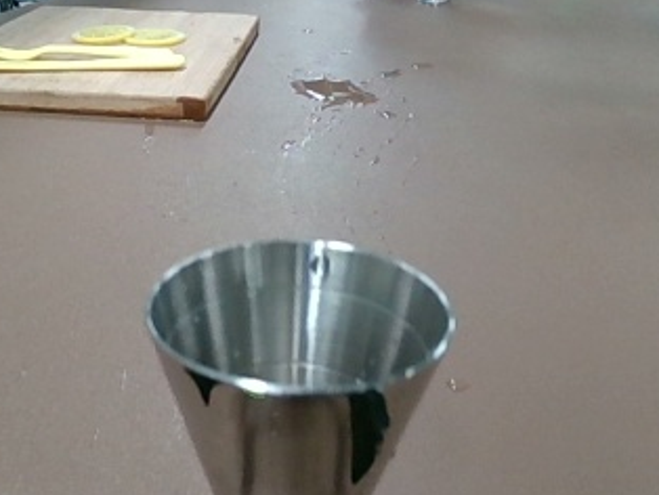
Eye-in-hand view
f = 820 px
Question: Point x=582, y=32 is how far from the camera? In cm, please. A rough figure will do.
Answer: Estimated at 96 centimeters.

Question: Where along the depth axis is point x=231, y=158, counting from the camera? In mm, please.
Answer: 517 millimeters, roughly.

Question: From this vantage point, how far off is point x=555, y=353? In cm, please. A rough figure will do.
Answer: That's 34 centimeters.

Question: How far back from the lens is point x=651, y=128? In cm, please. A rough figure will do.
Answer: Approximately 63 centimeters.

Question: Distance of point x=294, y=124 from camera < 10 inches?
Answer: no

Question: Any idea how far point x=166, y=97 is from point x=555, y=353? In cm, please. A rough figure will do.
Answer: Close to 35 centimeters.

